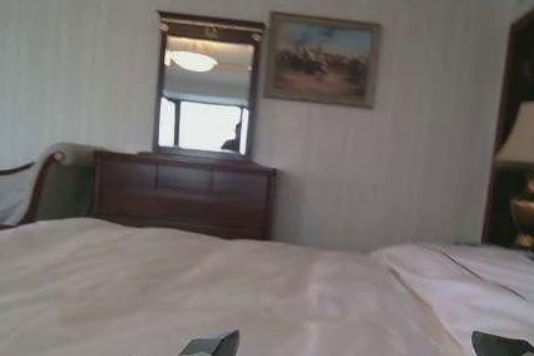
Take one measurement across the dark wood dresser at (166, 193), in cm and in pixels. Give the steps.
Physical span ≈ 114.1 cm
Endpoints: (95, 188), (273, 202)
Span in pixels = √((273 − 95)² + (202 − 188)²) = 179 px
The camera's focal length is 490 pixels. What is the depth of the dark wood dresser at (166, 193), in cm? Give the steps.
Depth = focal length × physical span ÷ span in pixels = 490 × 114.1 ÷ 179 = 312.3 cm
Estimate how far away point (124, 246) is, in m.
1.26
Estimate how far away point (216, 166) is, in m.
3.15
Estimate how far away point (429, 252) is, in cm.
132.7
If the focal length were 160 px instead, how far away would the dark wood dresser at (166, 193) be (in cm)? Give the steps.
Depth = focal length × physical span ÷ span in pixels = 160 × 114.1 ÷ 179 = 102.0 cm
